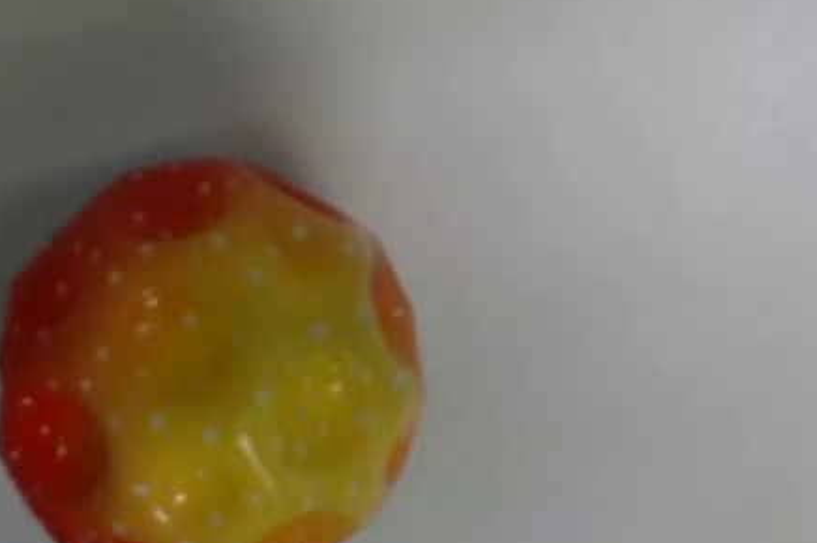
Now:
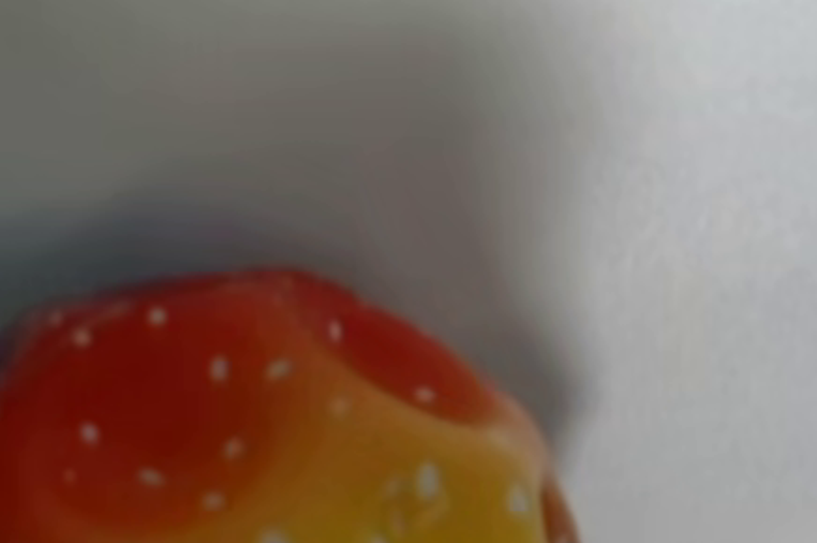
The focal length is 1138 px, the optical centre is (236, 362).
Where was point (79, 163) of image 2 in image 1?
[142, 145]
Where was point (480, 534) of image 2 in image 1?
[317, 267]
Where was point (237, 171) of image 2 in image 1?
[229, 150]
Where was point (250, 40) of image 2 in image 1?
[233, 75]
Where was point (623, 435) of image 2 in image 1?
[475, 328]
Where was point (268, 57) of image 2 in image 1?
[244, 84]
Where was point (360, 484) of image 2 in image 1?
[258, 236]
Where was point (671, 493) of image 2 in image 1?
[514, 372]
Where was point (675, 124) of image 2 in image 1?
[476, 124]
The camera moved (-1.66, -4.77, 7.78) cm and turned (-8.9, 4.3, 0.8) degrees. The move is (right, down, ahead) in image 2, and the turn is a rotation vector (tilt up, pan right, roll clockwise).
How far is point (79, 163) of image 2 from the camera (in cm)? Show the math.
Same point in image 1: (142, 145)
Lens distortion: small
Corrected for the turn = (142, 145) rotated by (8.9, -4.3, -0.8) degrees = (45, -46)
Shift in y = -46 - 163 = -209 px
Pixels from centre = -46 - 362 = -408 px
Depth = (focal length × move down - pixels from centre × move ahead) / shift = (1138 × (-4.77) - (-408) × 7.78) / (-209) = (-5428.26 - (-3174.24)) / (-209) = -2254.02 / (-209) = 10.8 cm
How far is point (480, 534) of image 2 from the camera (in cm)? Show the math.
Same point in image 1: (317, 267)
Lens distortion: small
Corrected for the turn = (317, 267) rotated by (8.9, -4.3, -0.8) degrees = (230, 85)
Shift in y = 85 - 534 = -449 px
Pixels from centre = 85 - 362 = -277 px
Depth = (focal length × move down - pixels from centre × move ahead) / shift = (1138 × (-4.77) - (-277) × 7.78) / (-449) = (-5428.26 - (-2155.06)) / (-449) = -3273.2 / (-449) = 7.3 cm
